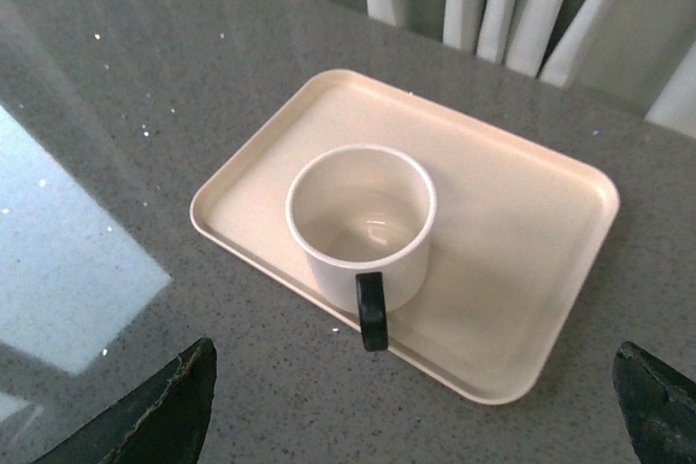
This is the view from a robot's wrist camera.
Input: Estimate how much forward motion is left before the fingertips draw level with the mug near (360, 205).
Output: 24.7 centimeters
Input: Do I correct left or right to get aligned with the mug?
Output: Left
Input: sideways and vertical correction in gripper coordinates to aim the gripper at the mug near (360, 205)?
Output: Left: 2.0 centimeters / down: 8.2 centimeters
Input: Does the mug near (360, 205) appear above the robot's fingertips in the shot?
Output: Yes
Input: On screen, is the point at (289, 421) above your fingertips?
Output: No
